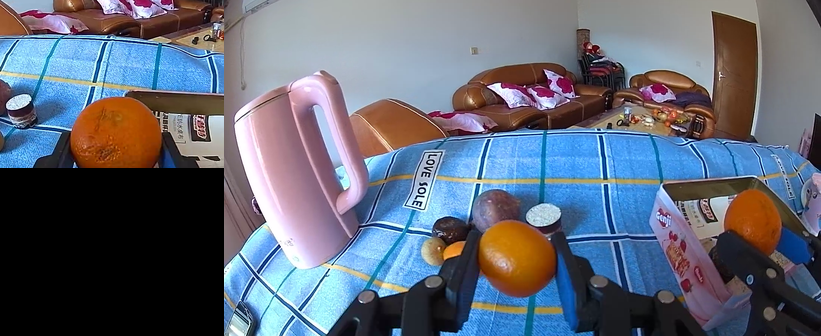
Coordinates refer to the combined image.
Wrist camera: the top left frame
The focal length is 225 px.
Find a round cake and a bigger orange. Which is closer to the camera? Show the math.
Round cake: at (21, 111), depth ~ 24.0 cm
Bigger orange: at (116, 141), depth ~ 9.4 cm
Comparison: 9.4 < 24.0
Answer: bigger orange
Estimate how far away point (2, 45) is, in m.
0.35
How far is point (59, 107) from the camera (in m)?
0.28
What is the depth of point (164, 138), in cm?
10.6
